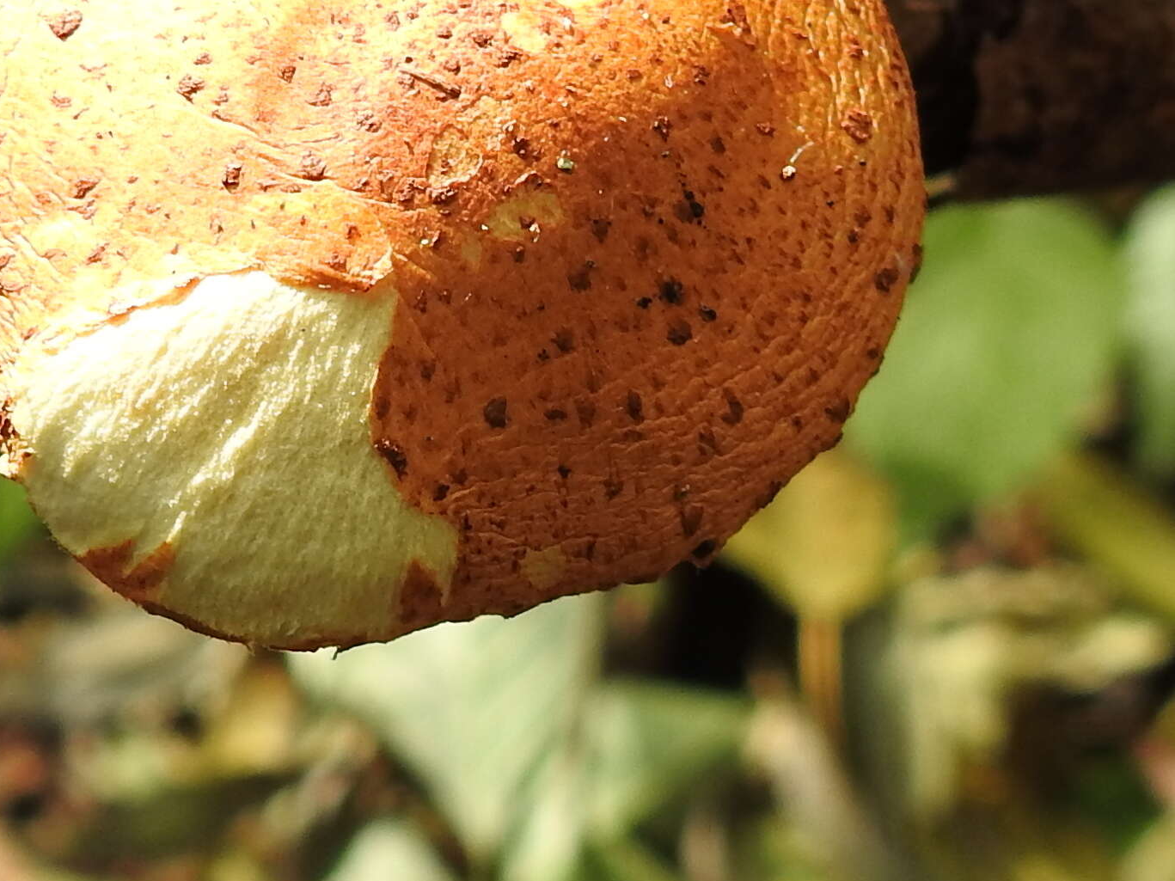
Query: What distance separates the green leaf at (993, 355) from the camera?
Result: 15.8 centimeters
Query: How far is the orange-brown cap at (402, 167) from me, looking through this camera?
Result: 8.8 centimeters
